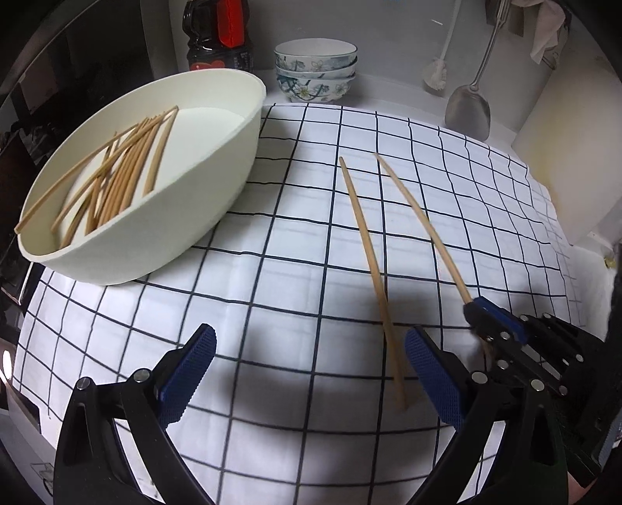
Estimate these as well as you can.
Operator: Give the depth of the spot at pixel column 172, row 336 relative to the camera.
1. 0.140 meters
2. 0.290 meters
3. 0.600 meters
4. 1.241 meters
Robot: 1
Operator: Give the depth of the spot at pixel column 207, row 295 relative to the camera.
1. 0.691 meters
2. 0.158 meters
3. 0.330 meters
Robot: 2
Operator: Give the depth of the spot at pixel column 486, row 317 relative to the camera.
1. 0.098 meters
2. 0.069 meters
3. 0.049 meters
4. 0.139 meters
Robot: 4
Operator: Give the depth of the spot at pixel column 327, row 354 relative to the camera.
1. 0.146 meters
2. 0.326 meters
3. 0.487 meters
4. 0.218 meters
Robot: 1
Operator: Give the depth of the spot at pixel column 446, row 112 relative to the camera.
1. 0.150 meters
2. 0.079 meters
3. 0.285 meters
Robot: 3
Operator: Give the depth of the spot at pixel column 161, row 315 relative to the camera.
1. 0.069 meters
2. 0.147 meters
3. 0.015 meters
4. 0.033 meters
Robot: 2
